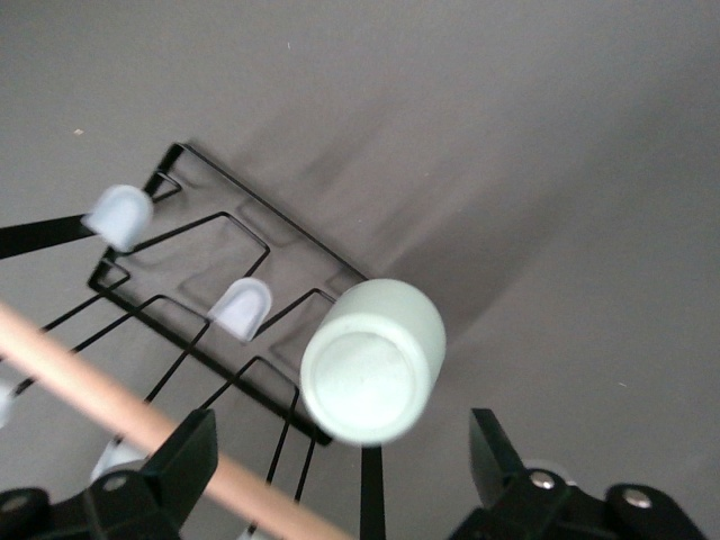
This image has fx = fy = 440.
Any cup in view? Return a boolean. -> true
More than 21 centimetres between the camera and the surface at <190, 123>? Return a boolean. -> true
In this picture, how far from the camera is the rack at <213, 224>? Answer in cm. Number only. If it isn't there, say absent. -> 32.1
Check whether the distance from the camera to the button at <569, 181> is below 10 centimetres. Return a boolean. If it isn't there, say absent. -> absent
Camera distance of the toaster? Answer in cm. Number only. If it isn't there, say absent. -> absent
